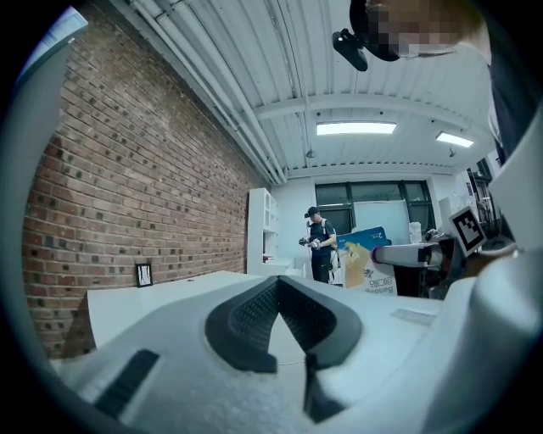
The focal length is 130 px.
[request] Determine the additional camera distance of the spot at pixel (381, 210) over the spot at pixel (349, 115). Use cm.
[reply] 134 cm
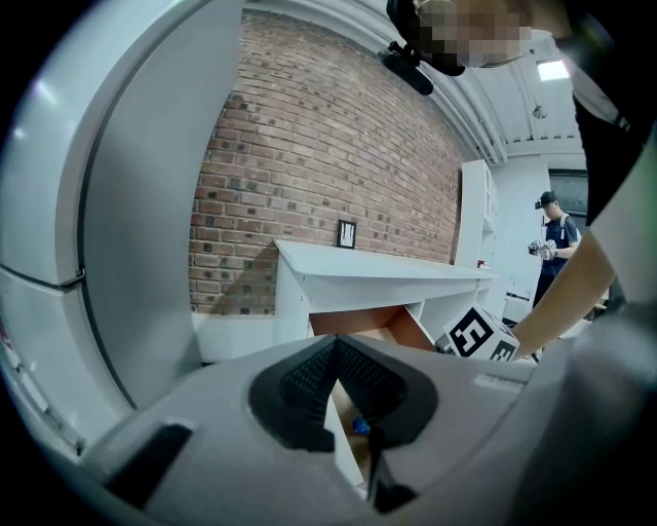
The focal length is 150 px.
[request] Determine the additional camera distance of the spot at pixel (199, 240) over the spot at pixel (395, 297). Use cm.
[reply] 24 cm
